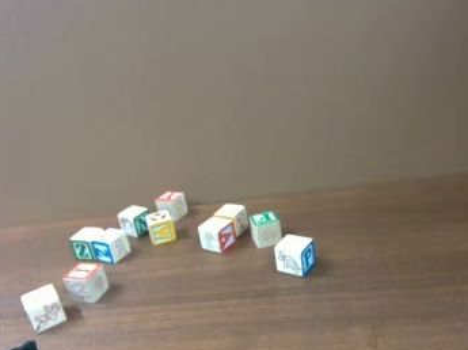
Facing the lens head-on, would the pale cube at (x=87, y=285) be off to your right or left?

right

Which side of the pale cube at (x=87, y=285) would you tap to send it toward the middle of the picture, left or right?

left

